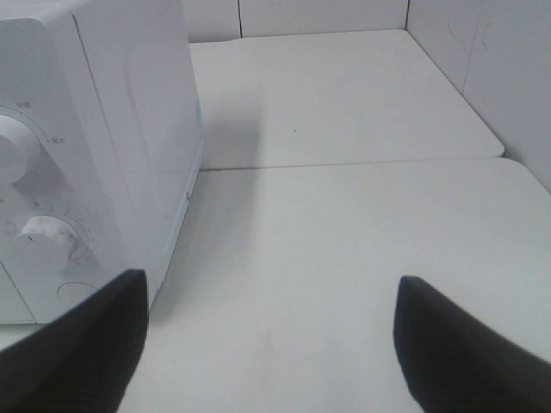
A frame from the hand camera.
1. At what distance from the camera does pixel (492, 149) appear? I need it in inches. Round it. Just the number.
22
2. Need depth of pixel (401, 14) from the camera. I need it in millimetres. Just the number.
985
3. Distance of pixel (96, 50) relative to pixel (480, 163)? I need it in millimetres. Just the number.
457
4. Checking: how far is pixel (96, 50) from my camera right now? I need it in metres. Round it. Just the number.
0.27
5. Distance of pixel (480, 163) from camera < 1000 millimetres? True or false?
True
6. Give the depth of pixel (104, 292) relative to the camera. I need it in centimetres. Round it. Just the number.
10
